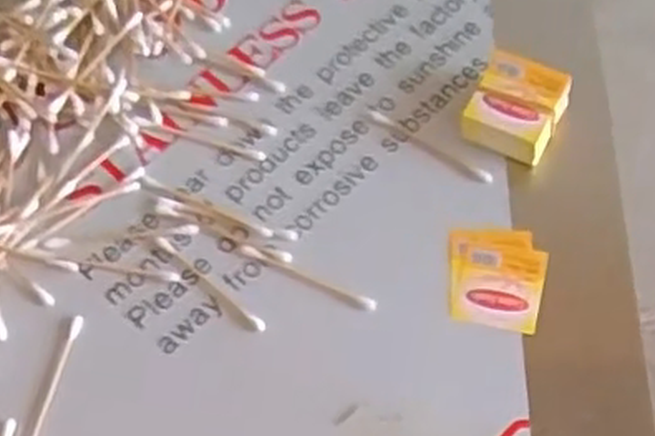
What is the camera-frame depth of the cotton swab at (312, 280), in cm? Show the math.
Opposite edges: (242, 244), (376, 306)
True span across the view ≈ 6.9 cm
Span in pixels = √((376 − 242)² + (306 − 244)²) = 148 px
Focal length ≈ 930 px
Depth = focal length × true span / span in pixels = 930 × 6.9 / 148 = 43.4 cm
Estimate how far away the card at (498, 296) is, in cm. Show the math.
Opposite edges: (449, 291), (543, 291)
True span across the view ≈ 4.5 cm
Span in pixels = 543 − 449 = 94 px
Depth = focal length × true span / span in pixels = 930 × 4.5 / 94 = 44.5 cm
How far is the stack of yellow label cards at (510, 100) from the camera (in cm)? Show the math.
Opposite edges: (537, 61), (497, 153)
True span across the view ≈ 5.0 cm
Span in pixels = √((537 − 497)² + (153 − 61)²) = 100 px
Depth = focal length × true span / span in pixels = 930 × 5.0 / 100 = 46.5 cm
